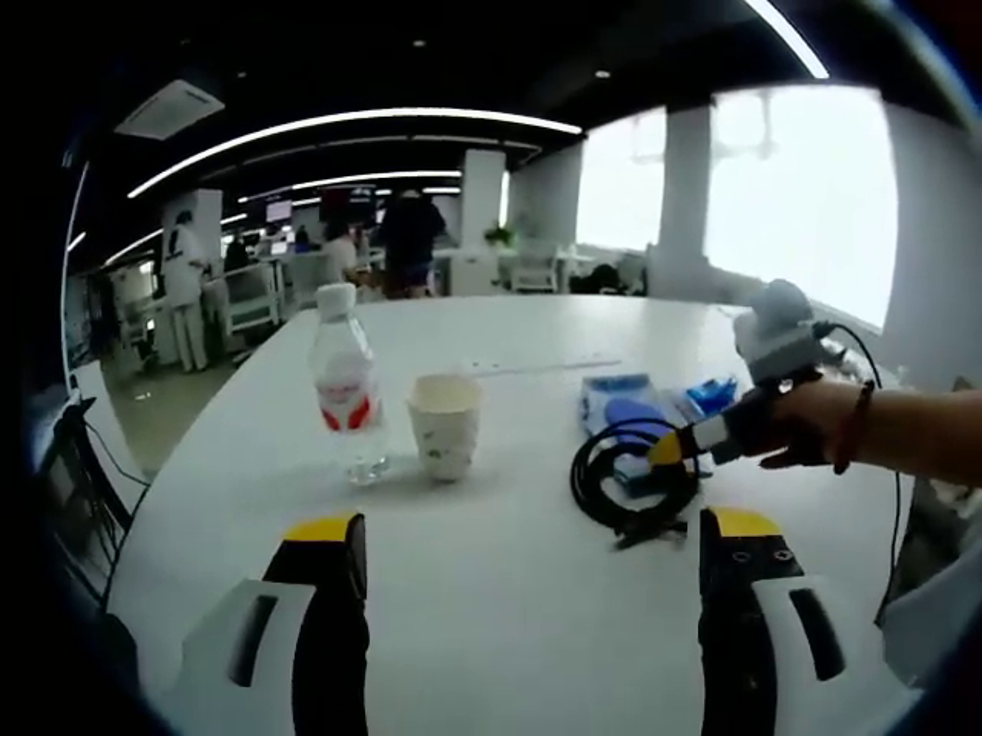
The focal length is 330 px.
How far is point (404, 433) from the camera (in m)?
0.346
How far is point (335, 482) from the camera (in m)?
0.261
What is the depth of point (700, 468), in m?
0.287
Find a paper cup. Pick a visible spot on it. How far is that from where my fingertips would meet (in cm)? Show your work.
Where the fingertips would meet: pixel (517, 502), depth ≈ 12.4 cm
Paper cup: pixel (444, 430), depth ≈ 25.2 cm
Ahead = object depth - fingertip depth = 25.2 - 12.4 = 12.8 cm
Right of the fingertips ≈ -6.1 cm
Down from the fingertips ≈ -0.8 cm
Total distance = √(ahead² + right² + down²) = √(12.8² + (-6.1)² + (-0.8)²) = 14.2 cm
